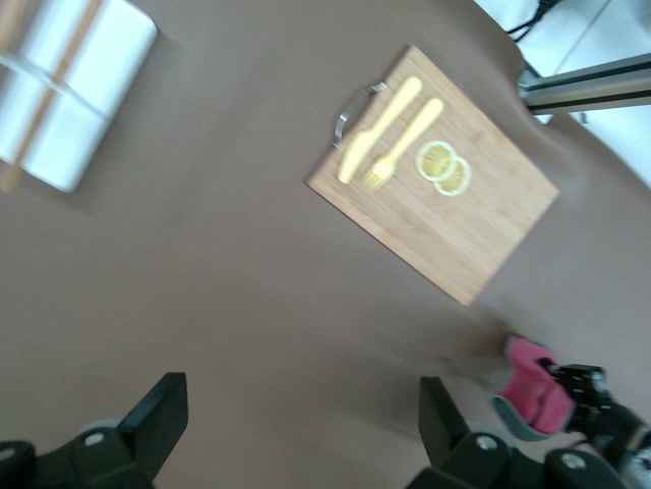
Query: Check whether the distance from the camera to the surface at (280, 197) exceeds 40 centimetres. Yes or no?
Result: Yes
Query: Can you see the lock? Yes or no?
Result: No
